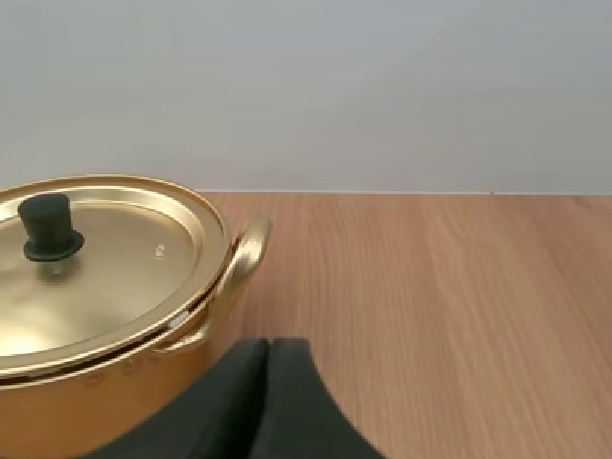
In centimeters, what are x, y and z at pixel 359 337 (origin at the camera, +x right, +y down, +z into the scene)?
(3.1, 6.2, 33.9)

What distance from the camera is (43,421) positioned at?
0.796 feet

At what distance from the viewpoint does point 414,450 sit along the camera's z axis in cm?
27.0

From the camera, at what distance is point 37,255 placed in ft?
0.90

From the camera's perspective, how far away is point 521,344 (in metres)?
0.33

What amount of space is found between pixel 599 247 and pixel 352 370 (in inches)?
8.45

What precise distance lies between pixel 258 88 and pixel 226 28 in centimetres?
5.0

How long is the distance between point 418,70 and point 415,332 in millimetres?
204

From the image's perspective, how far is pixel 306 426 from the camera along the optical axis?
8.0cm

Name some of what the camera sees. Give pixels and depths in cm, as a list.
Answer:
- wooden table (568, 352): 32.1 cm
- gold pot (52, 408): 23.7 cm

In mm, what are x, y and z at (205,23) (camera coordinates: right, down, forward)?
(-73, -149, 426)

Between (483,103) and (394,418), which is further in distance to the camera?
(483,103)

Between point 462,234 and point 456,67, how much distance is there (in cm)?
12.5

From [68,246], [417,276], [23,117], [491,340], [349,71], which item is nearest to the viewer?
[68,246]

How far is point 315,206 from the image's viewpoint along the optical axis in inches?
18.59

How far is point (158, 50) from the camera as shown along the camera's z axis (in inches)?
17.26

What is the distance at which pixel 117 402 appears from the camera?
24.9cm

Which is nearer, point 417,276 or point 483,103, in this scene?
point 417,276
